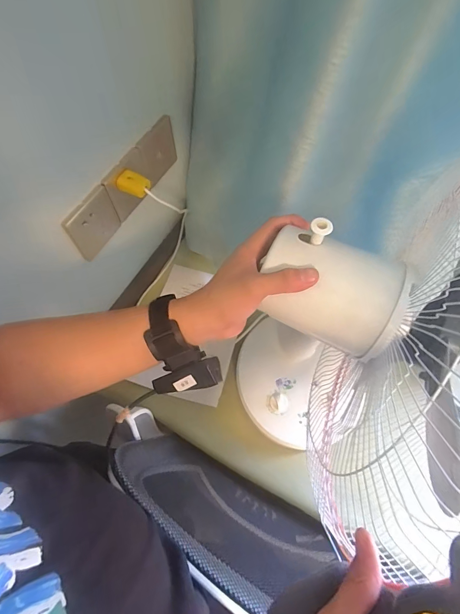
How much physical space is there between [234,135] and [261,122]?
0.199 feet

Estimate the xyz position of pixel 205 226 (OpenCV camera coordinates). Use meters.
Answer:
(-0.047, -0.159, 0.679)

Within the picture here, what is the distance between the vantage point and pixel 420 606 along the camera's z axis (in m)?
0.18

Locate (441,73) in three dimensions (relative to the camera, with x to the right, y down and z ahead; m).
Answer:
(0.228, -0.252, 0.372)

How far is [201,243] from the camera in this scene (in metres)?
0.71

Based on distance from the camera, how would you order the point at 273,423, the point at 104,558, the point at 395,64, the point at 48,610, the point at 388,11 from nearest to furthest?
the point at 48,610
the point at 104,558
the point at 388,11
the point at 395,64
the point at 273,423

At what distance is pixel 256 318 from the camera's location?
65.7 centimetres

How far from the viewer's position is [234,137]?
52.6cm

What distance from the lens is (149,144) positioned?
0.54 meters

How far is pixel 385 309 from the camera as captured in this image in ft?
1.02

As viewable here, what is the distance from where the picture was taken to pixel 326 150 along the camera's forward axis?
0.46 metres

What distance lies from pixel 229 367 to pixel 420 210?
1.297 ft

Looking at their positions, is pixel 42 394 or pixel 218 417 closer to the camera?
pixel 42 394

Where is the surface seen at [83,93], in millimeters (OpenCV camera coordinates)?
(-139, -204, 329)

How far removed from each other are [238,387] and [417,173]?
1.416ft

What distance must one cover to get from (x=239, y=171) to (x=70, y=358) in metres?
0.40

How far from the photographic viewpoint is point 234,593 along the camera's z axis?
372 millimetres

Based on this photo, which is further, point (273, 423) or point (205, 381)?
point (273, 423)

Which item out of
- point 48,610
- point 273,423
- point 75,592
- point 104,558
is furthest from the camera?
point 273,423

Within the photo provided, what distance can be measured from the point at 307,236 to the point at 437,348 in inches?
6.00

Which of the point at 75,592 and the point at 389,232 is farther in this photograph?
the point at 389,232

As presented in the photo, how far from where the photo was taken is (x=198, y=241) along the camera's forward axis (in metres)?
0.71

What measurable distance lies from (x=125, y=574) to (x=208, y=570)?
0.481ft
